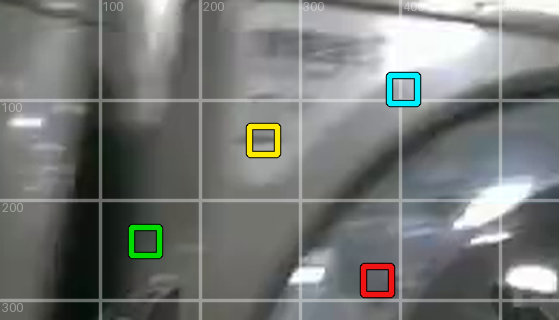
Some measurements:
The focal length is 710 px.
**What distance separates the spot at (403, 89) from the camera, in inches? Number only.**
18.9

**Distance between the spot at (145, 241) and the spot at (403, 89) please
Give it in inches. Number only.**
7.9

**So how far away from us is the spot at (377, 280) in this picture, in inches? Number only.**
18.1

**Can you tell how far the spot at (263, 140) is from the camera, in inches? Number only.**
18.5

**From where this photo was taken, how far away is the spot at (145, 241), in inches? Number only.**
18.8

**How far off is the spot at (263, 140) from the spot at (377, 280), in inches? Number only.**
4.6

